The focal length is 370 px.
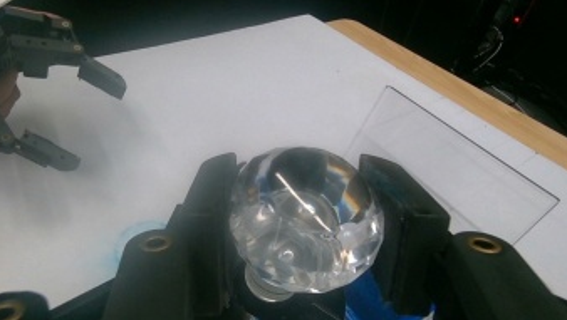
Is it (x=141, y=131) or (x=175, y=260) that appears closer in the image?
(x=175, y=260)

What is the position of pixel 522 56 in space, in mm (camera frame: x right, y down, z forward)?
(1157, -503, 1827)

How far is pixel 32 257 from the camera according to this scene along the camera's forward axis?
248mm

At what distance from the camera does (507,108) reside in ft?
1.641

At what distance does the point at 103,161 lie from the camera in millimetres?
323

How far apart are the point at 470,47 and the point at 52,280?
192.4cm

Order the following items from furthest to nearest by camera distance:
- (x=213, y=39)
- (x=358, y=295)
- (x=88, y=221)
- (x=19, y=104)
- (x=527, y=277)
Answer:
1. (x=213, y=39)
2. (x=19, y=104)
3. (x=88, y=221)
4. (x=358, y=295)
5. (x=527, y=277)

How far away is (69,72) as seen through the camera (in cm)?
42.1

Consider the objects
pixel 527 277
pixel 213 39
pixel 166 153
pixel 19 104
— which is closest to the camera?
pixel 527 277

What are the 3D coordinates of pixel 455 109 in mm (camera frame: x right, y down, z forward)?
(206, -60, 448)

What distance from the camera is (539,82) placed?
176.0cm

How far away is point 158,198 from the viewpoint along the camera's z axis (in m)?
0.299

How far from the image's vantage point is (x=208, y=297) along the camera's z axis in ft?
0.250

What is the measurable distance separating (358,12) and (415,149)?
1.382m

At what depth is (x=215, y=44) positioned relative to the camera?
508mm

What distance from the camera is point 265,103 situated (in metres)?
0.417

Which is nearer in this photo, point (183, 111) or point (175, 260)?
point (175, 260)

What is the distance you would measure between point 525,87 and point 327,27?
65.41 inches

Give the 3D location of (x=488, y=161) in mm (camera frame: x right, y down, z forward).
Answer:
(133, 1, 242)

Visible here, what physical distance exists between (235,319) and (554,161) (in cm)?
45.8

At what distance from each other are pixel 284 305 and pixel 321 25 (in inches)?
22.15

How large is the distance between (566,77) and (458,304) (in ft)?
6.585

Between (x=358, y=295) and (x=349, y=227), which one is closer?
(x=349, y=227)
